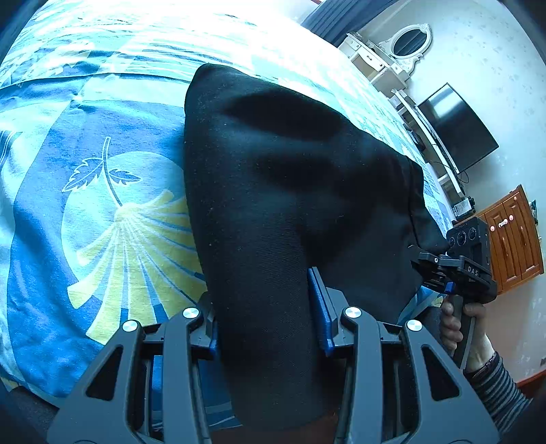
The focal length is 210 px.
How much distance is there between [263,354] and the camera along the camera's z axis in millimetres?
76

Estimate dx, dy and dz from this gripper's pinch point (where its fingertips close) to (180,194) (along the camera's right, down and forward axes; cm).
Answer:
(-6.5, -5.3, 0.7)

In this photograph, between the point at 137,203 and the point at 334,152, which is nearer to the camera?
the point at 137,203

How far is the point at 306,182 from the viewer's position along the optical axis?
5.08 inches

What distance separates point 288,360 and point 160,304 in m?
0.075

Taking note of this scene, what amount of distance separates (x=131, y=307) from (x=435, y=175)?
207.4cm

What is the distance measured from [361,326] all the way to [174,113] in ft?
0.698

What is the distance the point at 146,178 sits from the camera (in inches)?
5.02

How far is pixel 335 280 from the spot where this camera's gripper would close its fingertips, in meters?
0.045

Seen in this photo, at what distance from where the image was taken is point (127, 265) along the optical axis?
0.324 feet

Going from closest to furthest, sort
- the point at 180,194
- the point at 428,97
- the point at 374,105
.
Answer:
the point at 180,194, the point at 374,105, the point at 428,97

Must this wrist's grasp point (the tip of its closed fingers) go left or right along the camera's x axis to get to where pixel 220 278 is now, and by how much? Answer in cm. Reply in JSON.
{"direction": "left", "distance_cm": 2.2}

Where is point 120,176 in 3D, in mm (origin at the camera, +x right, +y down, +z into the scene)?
(-106, -31, 117)

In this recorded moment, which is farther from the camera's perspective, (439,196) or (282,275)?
(439,196)

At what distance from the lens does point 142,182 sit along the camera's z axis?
12.5 cm

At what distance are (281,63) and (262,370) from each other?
1.635 ft

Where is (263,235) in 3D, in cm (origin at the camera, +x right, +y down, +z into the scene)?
(-0.4, 0.7, 9.6)

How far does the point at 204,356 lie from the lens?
0.062m

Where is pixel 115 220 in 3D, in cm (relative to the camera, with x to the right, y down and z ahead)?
(-9.8, 0.0, 10.4)

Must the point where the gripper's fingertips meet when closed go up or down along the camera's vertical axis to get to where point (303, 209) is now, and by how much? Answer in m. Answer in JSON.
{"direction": "up", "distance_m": 0.042}

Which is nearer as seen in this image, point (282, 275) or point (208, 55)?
point (282, 275)

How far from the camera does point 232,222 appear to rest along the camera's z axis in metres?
0.091

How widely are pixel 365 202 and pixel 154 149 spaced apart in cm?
18.1

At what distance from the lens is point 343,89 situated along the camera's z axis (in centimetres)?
50.9

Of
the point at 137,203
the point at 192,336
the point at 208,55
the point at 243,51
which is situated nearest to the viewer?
the point at 192,336

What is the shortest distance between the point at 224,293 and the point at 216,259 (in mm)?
15

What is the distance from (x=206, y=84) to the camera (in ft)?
0.397
